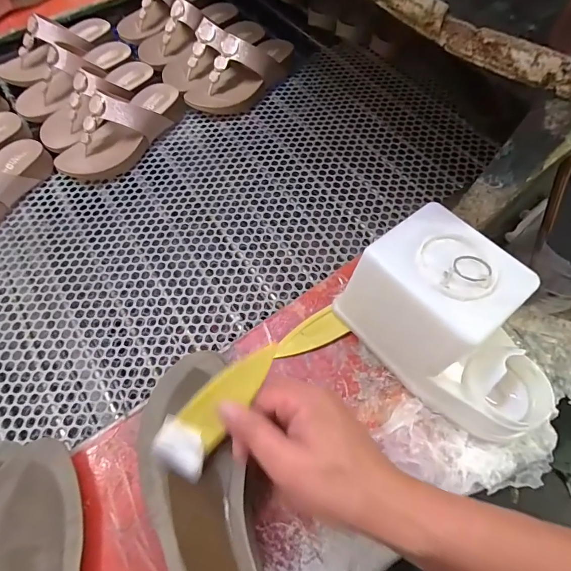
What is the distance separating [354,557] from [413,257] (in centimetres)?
25.8

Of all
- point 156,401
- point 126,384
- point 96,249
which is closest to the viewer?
point 156,401

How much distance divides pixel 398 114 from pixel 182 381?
22.70 inches

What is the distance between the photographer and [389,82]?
2.204 feet

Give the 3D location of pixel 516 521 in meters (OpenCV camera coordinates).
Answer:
(0.149, 0.153, 0.259)

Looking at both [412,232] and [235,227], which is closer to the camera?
[412,232]

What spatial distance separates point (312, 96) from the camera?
64.7cm

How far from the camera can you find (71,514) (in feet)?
0.991

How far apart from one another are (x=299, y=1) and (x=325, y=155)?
45.1cm

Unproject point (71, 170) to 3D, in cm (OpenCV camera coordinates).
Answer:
(-34.5, -18.5, 54.0)

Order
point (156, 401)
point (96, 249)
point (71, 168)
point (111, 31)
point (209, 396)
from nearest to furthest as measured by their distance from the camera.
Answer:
point (209, 396)
point (156, 401)
point (96, 249)
point (71, 168)
point (111, 31)

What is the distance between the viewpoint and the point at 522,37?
237mm

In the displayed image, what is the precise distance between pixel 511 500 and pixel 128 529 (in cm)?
107.7

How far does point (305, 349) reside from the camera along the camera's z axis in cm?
39.7

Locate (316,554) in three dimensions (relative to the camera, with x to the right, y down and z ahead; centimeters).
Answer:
(2.4, 22.7, 32.2)

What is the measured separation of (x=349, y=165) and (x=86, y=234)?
1.368 ft

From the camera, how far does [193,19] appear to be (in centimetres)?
62.6

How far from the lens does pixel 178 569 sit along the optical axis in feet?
0.885

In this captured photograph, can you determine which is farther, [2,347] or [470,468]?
[2,347]

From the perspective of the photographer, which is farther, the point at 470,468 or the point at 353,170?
the point at 353,170

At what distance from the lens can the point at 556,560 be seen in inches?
9.78

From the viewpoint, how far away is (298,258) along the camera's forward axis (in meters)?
0.497

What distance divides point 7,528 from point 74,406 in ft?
0.424
